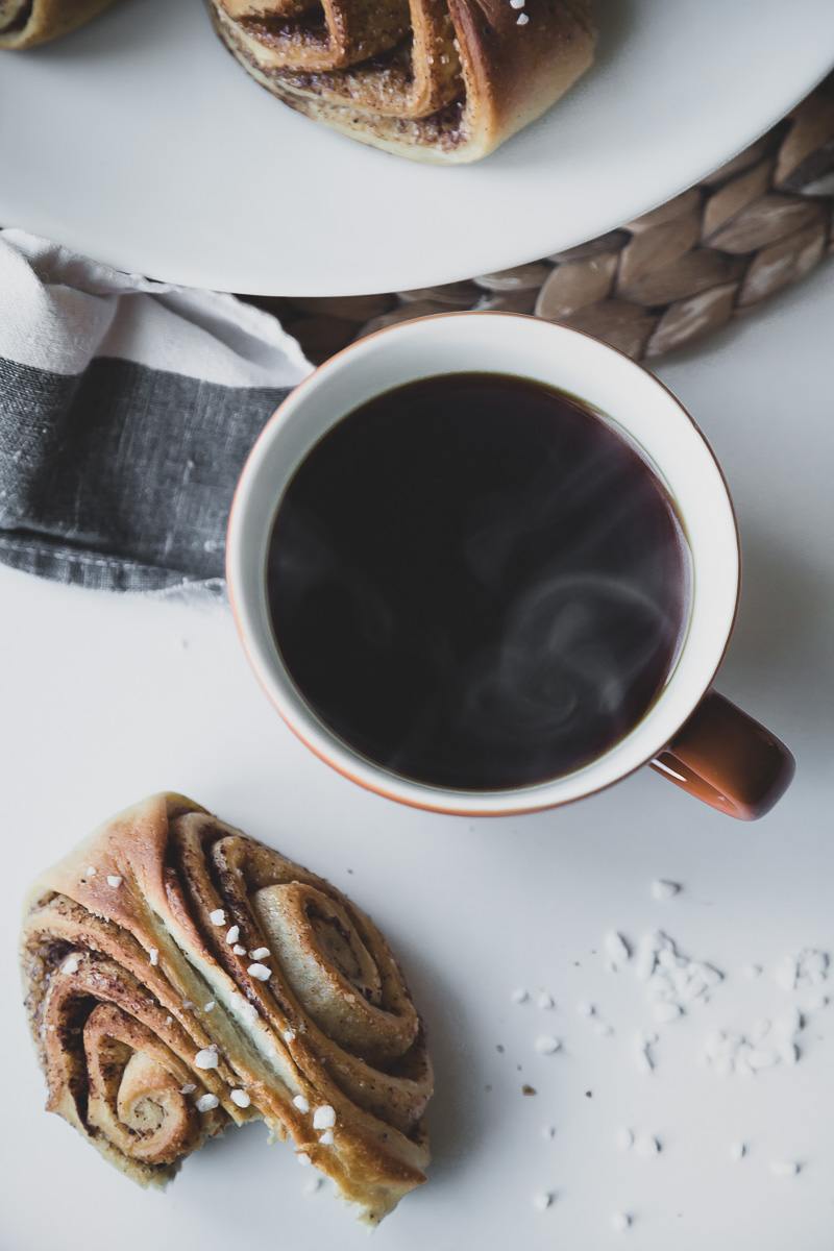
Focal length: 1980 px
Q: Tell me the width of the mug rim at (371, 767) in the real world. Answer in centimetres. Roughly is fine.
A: 9
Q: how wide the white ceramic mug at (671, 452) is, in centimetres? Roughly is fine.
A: 9
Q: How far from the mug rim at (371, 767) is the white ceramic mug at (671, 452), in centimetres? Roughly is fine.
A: 8
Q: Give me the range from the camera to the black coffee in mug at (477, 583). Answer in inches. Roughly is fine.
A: 15
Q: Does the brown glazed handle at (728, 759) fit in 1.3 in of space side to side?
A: yes
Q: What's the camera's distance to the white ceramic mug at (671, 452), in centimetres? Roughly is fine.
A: 37
